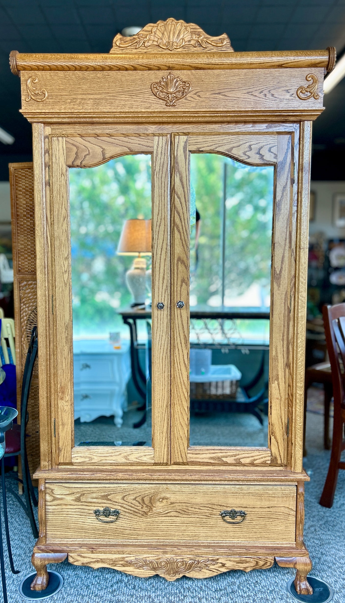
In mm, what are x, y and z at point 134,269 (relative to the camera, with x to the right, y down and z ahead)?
(-287, -241, 3069)

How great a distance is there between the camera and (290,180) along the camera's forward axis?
1648 millimetres

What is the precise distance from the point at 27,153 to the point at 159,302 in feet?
17.2

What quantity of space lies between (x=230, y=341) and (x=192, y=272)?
0.66m

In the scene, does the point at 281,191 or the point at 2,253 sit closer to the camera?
the point at 281,191

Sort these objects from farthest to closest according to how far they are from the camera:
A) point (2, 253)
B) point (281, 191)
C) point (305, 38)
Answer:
1. point (2, 253)
2. point (305, 38)
3. point (281, 191)

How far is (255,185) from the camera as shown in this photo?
348 cm

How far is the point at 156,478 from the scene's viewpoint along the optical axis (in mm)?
1720

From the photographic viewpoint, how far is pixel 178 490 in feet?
5.67

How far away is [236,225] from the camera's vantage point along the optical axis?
459cm

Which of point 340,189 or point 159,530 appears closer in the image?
point 159,530

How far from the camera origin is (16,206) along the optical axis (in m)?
2.33

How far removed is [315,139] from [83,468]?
16.9 feet

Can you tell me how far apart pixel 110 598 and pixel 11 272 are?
12.3ft

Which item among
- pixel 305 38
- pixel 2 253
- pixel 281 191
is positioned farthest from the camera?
pixel 2 253

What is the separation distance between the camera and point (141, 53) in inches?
64.5

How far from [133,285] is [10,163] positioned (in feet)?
3.89

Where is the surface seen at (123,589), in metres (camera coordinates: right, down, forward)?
(-0.21, 1.22, 1.74)

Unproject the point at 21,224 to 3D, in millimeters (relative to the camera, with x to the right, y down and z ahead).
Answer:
(-853, -434, 2323)

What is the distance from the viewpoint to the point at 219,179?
136 inches

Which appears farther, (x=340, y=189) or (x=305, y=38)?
(x=340, y=189)

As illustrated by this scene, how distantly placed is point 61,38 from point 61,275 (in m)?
2.50

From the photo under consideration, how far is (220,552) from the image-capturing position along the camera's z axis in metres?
1.70
